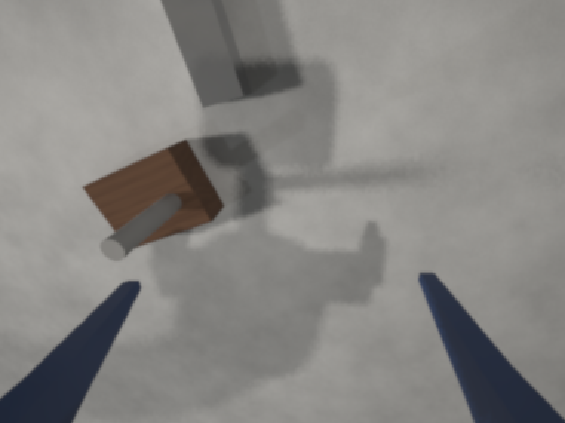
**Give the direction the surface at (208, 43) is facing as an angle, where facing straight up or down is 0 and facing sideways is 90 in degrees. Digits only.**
0

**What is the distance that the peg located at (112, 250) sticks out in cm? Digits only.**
4.6

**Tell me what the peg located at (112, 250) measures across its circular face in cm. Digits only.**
1.1

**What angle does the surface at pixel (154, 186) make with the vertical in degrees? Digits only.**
90

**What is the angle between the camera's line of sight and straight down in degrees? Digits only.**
31

